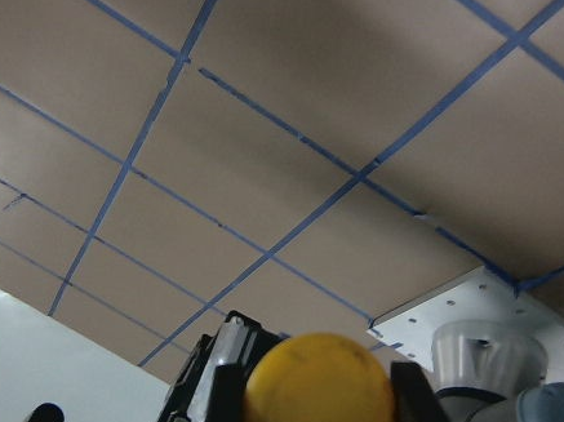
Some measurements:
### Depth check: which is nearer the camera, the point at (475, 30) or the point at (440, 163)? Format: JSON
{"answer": "point at (475, 30)"}

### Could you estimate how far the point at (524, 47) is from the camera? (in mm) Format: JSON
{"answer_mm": 507}

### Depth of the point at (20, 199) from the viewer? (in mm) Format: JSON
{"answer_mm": 1019}

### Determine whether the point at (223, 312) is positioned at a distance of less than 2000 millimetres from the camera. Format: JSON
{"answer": true}

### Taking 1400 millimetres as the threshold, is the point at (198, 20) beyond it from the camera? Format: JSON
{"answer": false}

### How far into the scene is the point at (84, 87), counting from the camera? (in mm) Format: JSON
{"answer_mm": 740}

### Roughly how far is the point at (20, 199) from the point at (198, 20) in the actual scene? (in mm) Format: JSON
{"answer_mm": 581}

